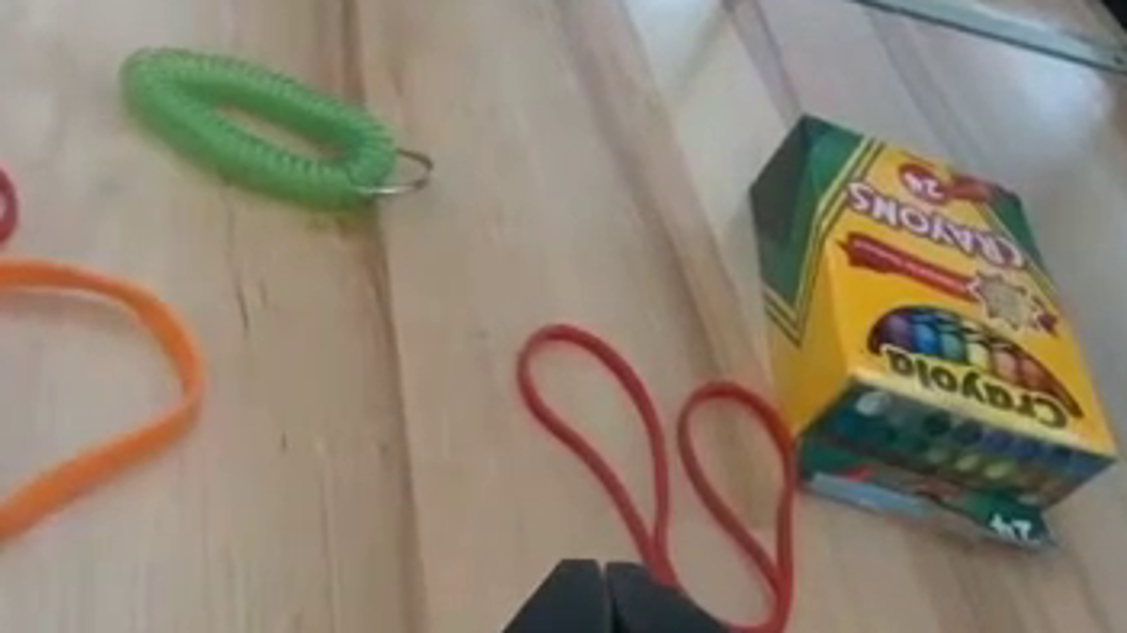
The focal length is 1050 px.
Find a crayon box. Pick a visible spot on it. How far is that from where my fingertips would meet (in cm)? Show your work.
Where the fingertips would meet: pixel (618, 602), depth ≈ 10.9 cm
Crayon box: pixel (929, 332), depth ≈ 24.1 cm
Ahead = object depth − fingertip depth = 24.1 − 10.9 = 13.2 cm
Right of the fingertips ≈ 8.5 cm
Down from the fingertips ≈ -4.0 cm
Distance = √(ahead² + right² + down²) = √(13.2² + 8.5² + (-4.0)²) = 16.2 cm
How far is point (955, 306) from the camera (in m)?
0.25
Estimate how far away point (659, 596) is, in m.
0.10
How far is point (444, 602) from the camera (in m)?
0.19
